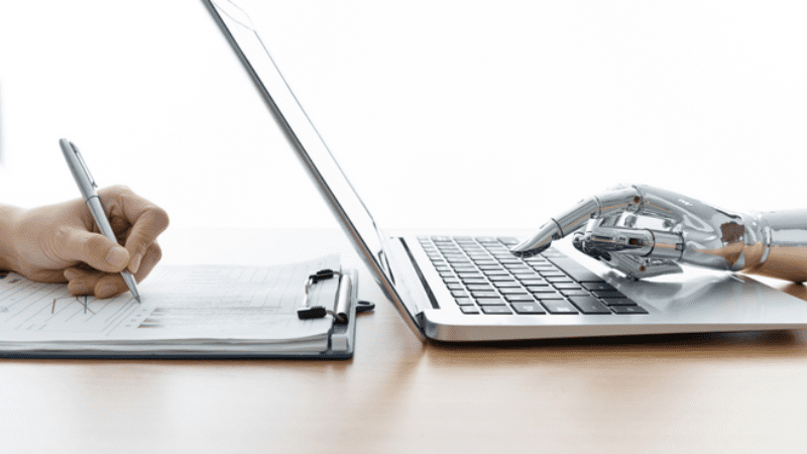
**Roughly how far is the point at (615, 205) from the black clipboard clip seen at (339, 300) in the actual scene?**
About 229 mm.

**In this picture, how far from the camera is the laptop keyboard?**
Its depth is about 498 mm.

**From where the camera stands, is the point at (48, 280) or the black clipboard clip seen at (339, 300) closer?**
The black clipboard clip seen at (339, 300) is nearer.

**Tell me which of the point at (626, 325) and the silver pen sits nearer to the lens.**
Going with the point at (626, 325).

**Distance of the point at (112, 290) from the lens?**
Roughly 466 mm.

**Please estimate how far the laptop keyboard seen at (521, 280) lies from the silver pen seen at (93, 201).**
~329 mm

**What's the range from the camera to the point at (615, 205)?**
The point at (615, 205) sits about 500 mm away.

**How far is the point at (48, 280) away from the point at (112, 290)?**
77 mm or so.

